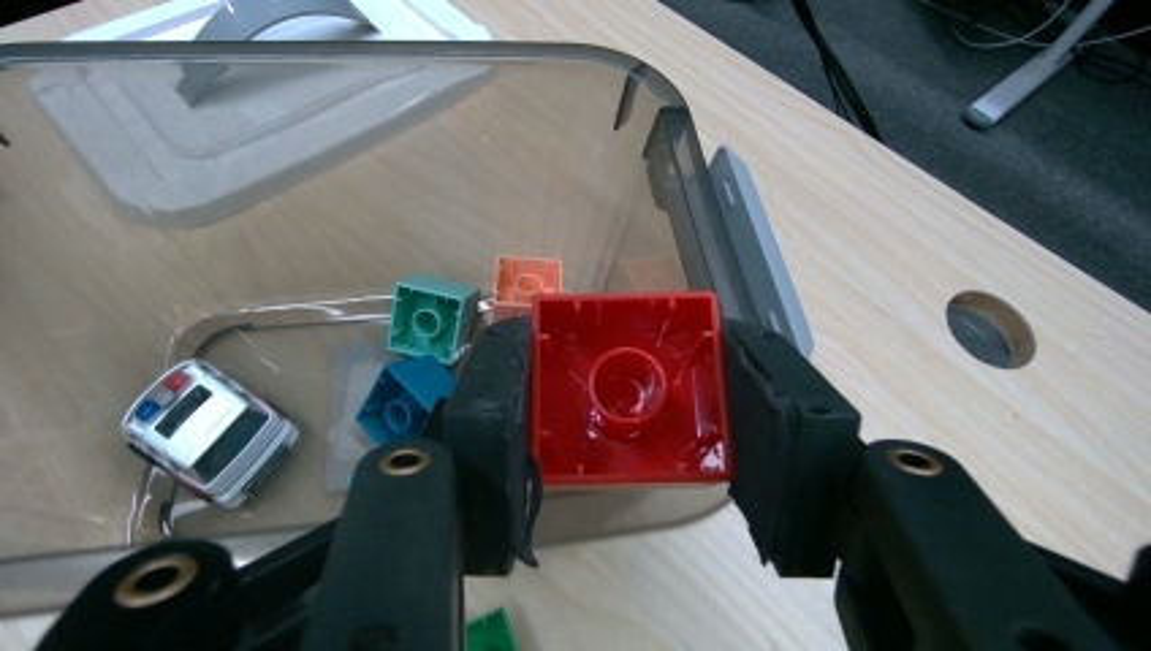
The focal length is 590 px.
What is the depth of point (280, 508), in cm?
24.0
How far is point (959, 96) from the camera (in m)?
1.49
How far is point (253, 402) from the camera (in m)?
0.23
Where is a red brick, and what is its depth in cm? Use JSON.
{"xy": [628, 386], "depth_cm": 9.6}
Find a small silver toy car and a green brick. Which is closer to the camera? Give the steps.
Small silver toy car: at (207, 432), depth ~ 21.2 cm
Green brick: at (432, 318), depth ~ 26.9 cm
Depths: 21.2 < 26.9
Answer: small silver toy car
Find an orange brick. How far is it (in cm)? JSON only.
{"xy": [527, 280], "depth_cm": 27.8}
